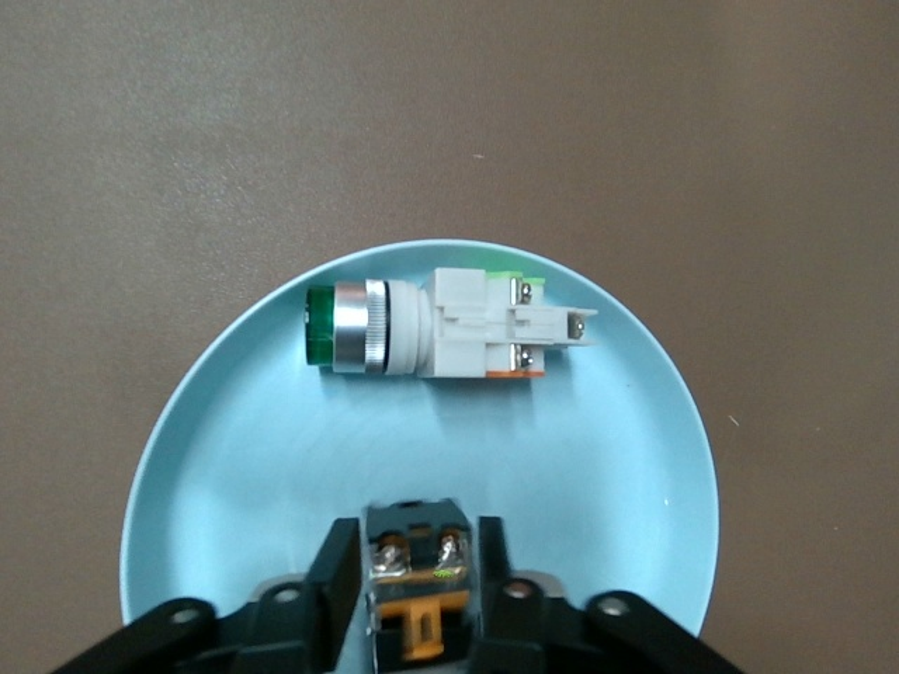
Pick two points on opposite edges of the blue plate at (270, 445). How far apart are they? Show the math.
Actual size ~ 17.4 cm
Edge pixels: (155, 427), (707, 439)
Size in the image = sqrt((707 - 155)**2 + (439 - 427)**2) = 552 px
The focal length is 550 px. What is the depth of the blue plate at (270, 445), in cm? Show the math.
Distance = focal length * actual size / size in the image = 550 * 17.4 / 552 = 17.3 cm
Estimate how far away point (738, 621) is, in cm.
20.9
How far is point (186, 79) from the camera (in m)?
0.170
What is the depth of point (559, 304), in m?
0.182
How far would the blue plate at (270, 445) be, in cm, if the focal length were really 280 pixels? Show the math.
Distance = focal length * actual size / size in the image = 280 * 17.4 / 552 = 8.8 cm
